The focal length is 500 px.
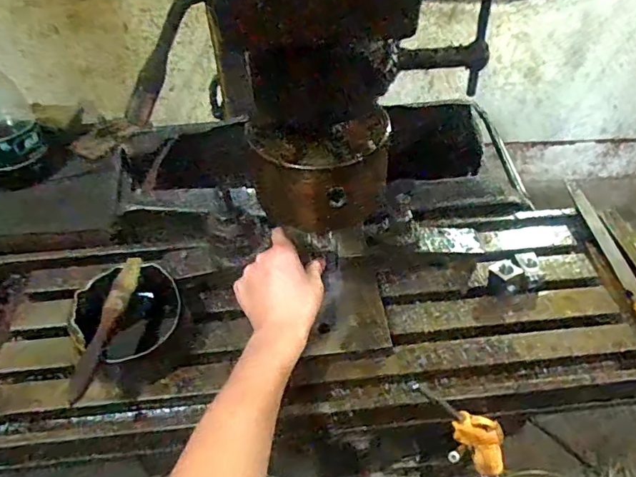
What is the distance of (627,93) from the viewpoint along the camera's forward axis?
173.1 centimetres

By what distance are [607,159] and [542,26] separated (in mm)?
689

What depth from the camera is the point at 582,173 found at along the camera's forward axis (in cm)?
197.7

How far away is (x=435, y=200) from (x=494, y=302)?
164 millimetres

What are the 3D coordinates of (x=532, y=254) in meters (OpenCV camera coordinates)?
(0.240, 0.018, 0.551)

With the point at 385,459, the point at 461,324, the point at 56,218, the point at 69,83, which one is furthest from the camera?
the point at 69,83

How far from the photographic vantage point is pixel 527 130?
6.000 feet

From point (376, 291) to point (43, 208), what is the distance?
1.211 meters

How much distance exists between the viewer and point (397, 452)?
0.588m

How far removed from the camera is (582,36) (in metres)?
1.580

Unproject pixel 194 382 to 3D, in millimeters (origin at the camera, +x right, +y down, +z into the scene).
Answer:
(-120, 139, 487)

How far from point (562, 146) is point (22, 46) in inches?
74.61

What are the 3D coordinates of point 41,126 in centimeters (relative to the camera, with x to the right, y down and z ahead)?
(-74.6, -30.2, 136.0)

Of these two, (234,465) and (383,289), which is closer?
(234,465)

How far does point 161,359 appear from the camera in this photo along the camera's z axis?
495 mm

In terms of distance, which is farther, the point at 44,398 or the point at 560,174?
the point at 560,174

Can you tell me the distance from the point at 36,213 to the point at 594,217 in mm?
1376

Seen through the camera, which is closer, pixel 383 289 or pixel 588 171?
pixel 383 289

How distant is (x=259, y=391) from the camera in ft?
1.207

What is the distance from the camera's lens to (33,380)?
1.690ft

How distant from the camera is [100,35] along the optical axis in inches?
60.34

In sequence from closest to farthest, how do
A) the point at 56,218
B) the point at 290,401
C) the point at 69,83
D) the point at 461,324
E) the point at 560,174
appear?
the point at 290,401
the point at 461,324
the point at 56,218
the point at 69,83
the point at 560,174

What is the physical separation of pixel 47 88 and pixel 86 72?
0.146 metres
